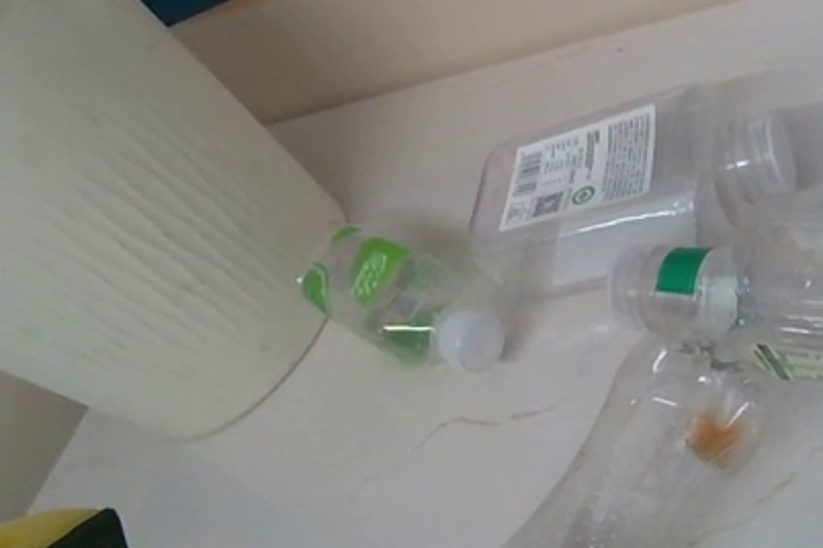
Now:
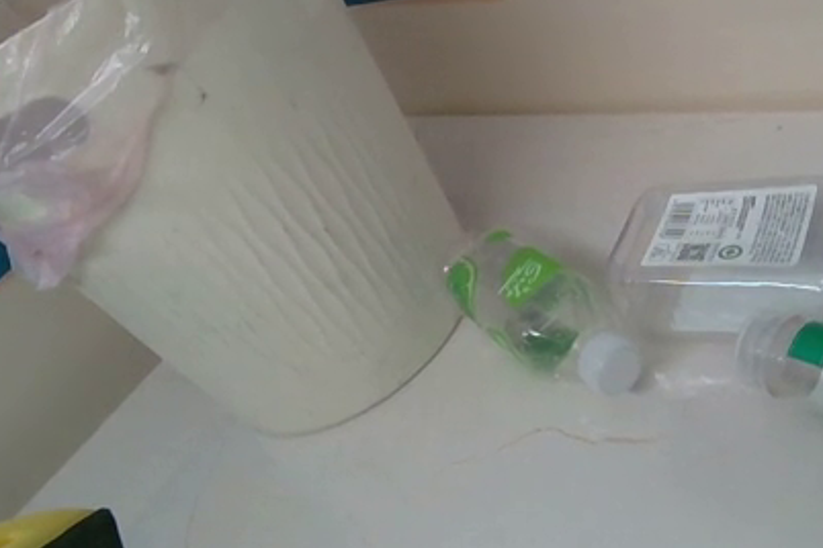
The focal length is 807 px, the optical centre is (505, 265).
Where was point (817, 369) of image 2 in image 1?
[687, 296]
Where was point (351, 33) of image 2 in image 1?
[141, 62]
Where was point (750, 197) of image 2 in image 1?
[593, 132]
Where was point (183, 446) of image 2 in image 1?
hidden
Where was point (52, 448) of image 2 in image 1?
out of view
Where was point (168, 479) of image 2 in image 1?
out of view
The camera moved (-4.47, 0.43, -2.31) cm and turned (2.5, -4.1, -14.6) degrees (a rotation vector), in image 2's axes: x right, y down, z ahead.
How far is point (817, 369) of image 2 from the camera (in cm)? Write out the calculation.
Same point in image 1: (687, 296)
Lens distortion: small
With the camera's turn undone = (687, 296) rotated by (-2.5, 4.1, 14.6) degrees = (730, 385)
Shift in x = 730 - 817 = -87 px
Pixels from centre = 730 - 505 = 225 px
Depth = (focal length * move right - pixels from centre * move ahead) / shift = (807 * (-4.47) - 225 * (-2.31)) / (-87) = (-3607.29 - (-519.75)) / (-87) = -3087.54 / (-87) = 35.5 cm
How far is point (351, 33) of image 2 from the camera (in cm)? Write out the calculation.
Same point in image 1: (141, 62)
Lens distortion: small
With the camera's turn undone = (141, 62) rotated by (-2.5, 4.1, 14.6) degrees = (267, 29)
Shift in x = 267 - 351 = -84 px
Pixels from centre = 267 - 505 = -238 px
Depth = (focal length * move right - pixels from centre * move ahead) / shift = (807 * (-4.47) - (-238) * (-2.31)) / (-84) = (-3607.29 - 549.78) / (-84) = -4157.07 / (-84) = 49.5 cm
